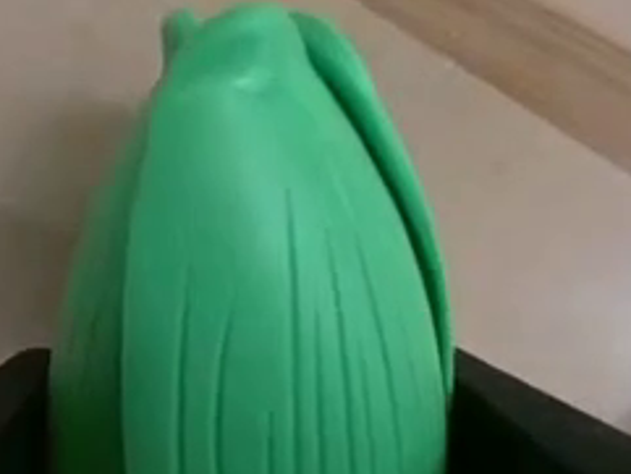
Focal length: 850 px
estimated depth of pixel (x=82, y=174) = 106 mm
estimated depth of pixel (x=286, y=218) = 79 mm
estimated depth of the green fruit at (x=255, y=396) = 80 mm
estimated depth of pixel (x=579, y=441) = 83 mm
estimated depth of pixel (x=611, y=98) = 115 mm
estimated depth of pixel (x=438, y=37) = 107 mm
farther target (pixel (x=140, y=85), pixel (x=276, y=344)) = pixel (x=140, y=85)
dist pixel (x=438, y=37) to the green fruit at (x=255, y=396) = 52 mm
